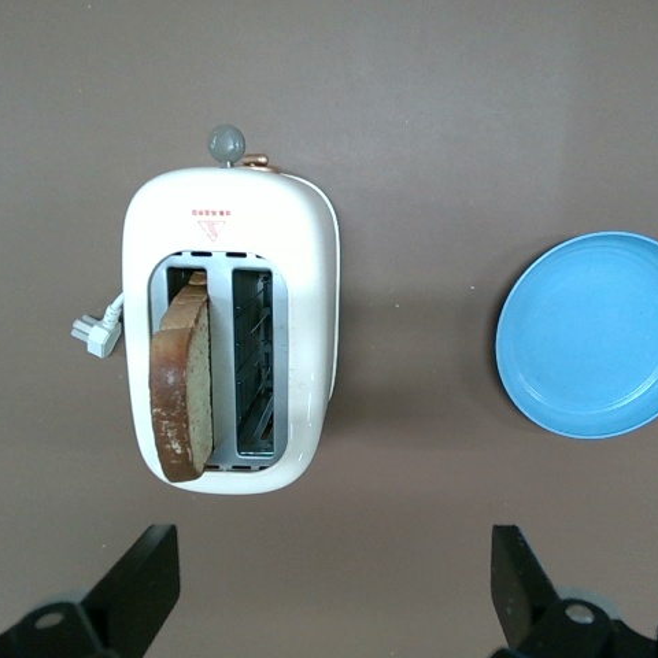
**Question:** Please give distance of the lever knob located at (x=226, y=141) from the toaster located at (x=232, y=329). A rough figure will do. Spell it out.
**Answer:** Twelve centimetres

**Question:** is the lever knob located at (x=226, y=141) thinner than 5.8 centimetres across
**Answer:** Yes

